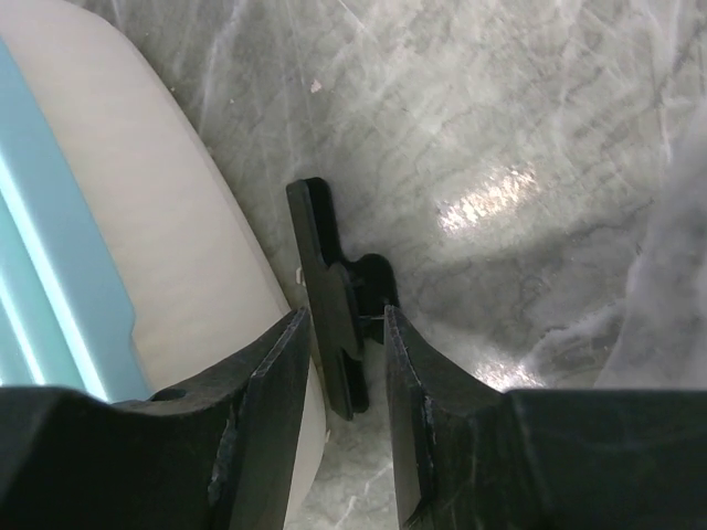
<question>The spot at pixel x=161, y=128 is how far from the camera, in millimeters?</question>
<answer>173</answer>
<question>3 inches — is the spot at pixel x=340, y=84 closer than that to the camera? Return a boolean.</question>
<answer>False</answer>
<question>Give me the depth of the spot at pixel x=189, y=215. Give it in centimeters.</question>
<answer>16.1</answer>
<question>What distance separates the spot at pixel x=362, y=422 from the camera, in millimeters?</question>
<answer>191</answer>
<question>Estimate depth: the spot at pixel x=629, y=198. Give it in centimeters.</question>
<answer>11.1</answer>
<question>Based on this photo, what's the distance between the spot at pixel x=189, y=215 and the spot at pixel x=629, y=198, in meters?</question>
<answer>0.142</answer>
